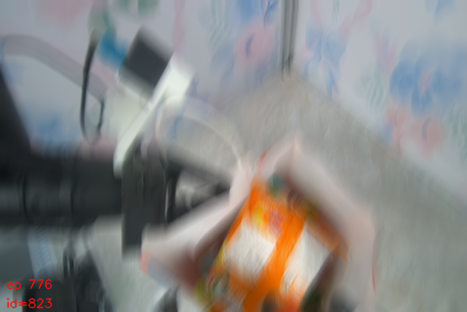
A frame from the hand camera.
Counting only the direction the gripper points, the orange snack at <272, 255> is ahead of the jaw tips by 121 mm.
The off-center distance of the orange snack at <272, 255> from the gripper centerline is 23 mm to the right.
